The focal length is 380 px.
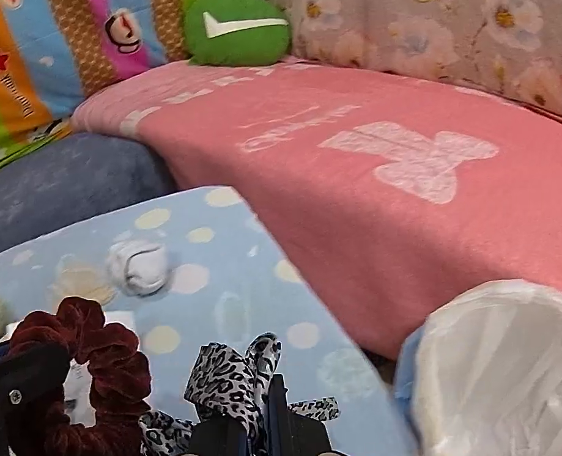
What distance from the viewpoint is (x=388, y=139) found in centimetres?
57.1

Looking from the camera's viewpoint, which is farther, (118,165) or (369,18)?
(369,18)

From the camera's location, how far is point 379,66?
1053 millimetres

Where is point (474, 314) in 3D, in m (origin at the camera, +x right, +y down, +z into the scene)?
(0.178, 0.072, 0.309)

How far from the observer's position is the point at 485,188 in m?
0.447

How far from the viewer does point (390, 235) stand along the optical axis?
42.7cm

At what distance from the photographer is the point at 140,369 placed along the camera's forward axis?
14.3 cm

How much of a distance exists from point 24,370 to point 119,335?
0.050m

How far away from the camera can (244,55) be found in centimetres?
114.9

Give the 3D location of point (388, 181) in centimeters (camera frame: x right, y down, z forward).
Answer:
(12.9, -5.9, 44.9)

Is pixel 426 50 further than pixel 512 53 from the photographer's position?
Yes

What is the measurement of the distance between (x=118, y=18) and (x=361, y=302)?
1024mm

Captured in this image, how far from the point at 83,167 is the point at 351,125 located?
55.1cm

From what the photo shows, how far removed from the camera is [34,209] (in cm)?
62.0

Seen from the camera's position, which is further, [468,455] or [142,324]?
[468,455]

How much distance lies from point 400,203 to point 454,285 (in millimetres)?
110

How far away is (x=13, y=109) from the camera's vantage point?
0.791 metres

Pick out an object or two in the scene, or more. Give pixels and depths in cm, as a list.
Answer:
- pink blanket (441, 204): 41.2 cm
- green cushion (236, 30): 112.0 cm
- crumpled white ball (139, 265): 35.2 cm
- leopard-print scrunchie (233, 375): 11.1 cm
- white bag (545, 412): 31.8 cm
